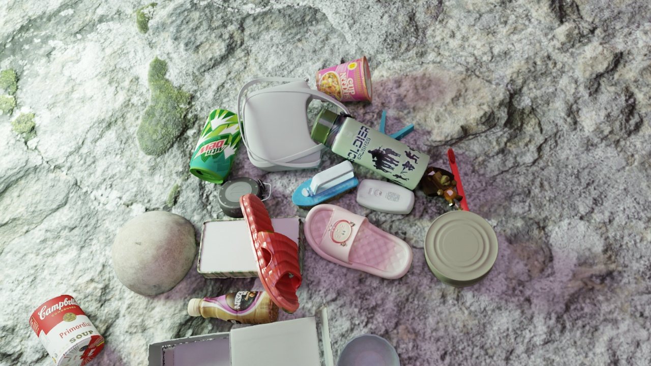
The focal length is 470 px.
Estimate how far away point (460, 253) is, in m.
0.800
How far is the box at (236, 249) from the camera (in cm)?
91.9
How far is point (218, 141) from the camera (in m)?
0.959
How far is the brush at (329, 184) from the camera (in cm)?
93.1
